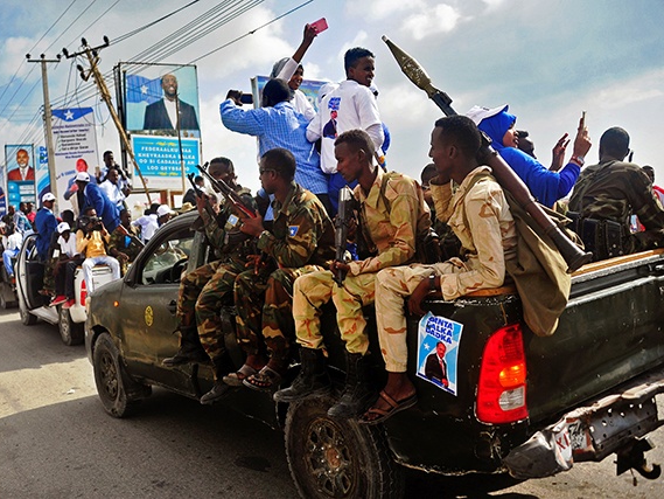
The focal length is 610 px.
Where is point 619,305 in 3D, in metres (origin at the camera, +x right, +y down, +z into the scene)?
(1.36, 0.27, 2.91)

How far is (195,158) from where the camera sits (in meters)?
31.8

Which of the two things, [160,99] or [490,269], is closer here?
[490,269]

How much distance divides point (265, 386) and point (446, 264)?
4.05 ft

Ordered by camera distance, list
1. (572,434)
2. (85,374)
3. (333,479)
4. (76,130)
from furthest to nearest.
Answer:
(76,130), (85,374), (333,479), (572,434)

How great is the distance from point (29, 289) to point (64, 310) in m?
1.93

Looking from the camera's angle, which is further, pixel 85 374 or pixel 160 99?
pixel 160 99

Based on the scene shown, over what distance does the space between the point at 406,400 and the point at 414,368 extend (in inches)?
5.6

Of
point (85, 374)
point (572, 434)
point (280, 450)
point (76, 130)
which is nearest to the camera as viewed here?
point (572, 434)

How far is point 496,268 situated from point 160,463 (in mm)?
2926

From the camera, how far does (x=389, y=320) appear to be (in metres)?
2.69

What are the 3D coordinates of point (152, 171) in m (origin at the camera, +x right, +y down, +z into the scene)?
(-8.89, -3.87, 30.22)

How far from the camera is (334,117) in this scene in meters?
4.60

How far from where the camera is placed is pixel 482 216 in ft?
8.53

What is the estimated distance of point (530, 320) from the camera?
2457 millimetres

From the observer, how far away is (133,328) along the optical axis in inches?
195

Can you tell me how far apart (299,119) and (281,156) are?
1199 mm

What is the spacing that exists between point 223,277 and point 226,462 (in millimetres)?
1314

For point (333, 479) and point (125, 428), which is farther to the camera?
point (125, 428)

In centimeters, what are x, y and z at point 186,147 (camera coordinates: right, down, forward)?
(-747, -520, 3129)

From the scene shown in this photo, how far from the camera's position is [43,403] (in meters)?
5.98

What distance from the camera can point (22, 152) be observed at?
4444 cm

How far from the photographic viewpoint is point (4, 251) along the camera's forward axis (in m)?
13.5
